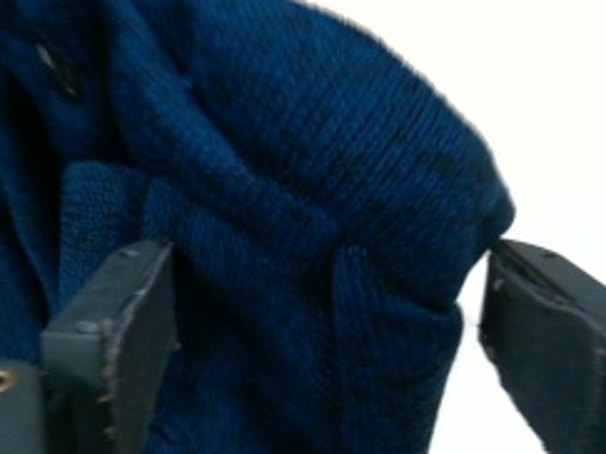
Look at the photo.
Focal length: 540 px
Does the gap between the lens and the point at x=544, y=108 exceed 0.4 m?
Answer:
nope
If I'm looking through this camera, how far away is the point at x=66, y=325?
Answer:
0.066 m
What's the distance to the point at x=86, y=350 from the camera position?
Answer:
0.063 m
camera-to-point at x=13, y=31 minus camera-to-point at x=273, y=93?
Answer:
0.035 m
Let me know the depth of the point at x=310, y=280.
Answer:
0.097 m
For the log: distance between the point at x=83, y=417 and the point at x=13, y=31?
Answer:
0.088 m
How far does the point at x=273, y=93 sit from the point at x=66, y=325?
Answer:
0.042 m
